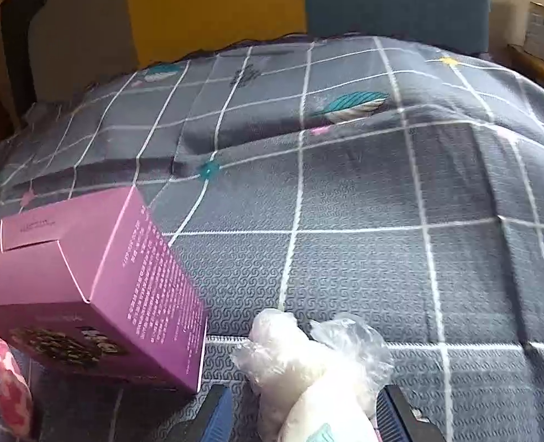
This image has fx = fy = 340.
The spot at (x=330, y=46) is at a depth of 0.501 meters.
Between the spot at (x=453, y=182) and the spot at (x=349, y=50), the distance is 0.309 meters.
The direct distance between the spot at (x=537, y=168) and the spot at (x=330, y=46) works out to 0.376 meters.
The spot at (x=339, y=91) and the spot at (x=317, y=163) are 0.118 meters apart.
